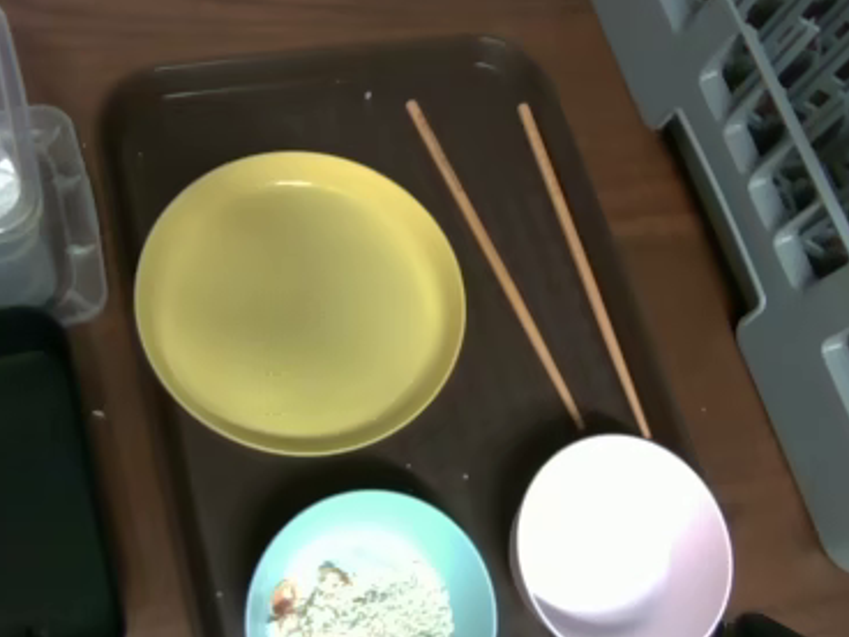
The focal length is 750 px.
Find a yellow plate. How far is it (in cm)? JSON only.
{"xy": [296, 278], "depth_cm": 44.2}
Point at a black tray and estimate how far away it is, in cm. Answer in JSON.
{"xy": [204, 114], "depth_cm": 46.6}
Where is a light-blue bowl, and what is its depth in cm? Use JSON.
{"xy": [367, 522], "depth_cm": 39.0}
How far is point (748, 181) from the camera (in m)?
0.455
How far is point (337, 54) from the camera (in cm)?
49.2
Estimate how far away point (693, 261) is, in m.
0.503
